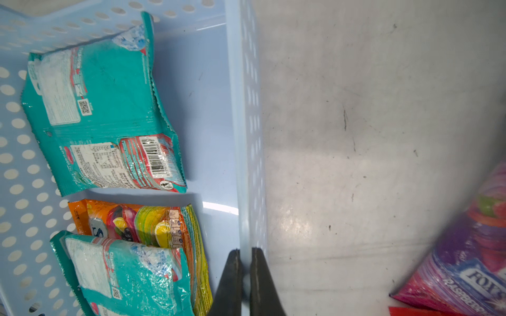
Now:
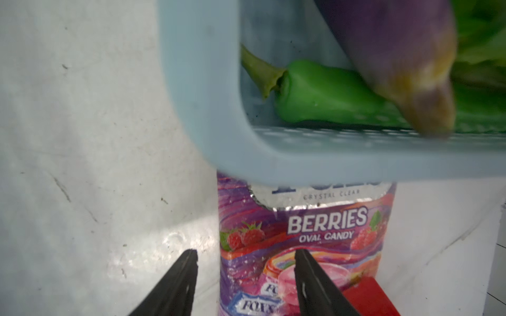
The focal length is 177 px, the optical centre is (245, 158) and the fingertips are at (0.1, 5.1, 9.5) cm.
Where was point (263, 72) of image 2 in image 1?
out of view
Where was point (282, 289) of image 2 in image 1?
out of view
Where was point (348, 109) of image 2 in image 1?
out of view
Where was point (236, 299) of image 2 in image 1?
[465, 265]
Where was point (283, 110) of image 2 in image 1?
out of view
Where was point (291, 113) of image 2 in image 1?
out of view
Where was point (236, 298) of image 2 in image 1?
[466, 264]
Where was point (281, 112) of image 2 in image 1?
out of view
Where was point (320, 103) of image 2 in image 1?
out of view
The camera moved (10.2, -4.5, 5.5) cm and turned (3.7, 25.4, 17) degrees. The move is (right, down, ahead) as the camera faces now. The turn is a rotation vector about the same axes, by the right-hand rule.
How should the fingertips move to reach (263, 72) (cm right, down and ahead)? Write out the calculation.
Same point in image 1: out of view, so can't triangulate
Depth: about 8.2 cm
Right of the camera: about 0.8 cm
Down from the camera: about -3.7 cm
Offset = (right, down, depth) - fingertips = (0.8, -3.7, 8.2) - (0.1, 5.1, 9.5) = (0.7, -8.8, -1.3) cm
Would the fingertips close on that exact spot? no
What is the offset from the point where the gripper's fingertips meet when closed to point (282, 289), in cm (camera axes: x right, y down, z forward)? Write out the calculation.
Same point in image 1: out of view, so can't triangulate
Depth: about 11.6 cm
Right of the camera: about 2.4 cm
Down from the camera: about 8.0 cm
Offset = (right, down, depth) - fingertips = (2.4, 8.0, 11.6) - (0.1, 5.1, 9.5) = (2.3, 2.9, 2.1) cm
Would the fingertips close on that exact spot? no
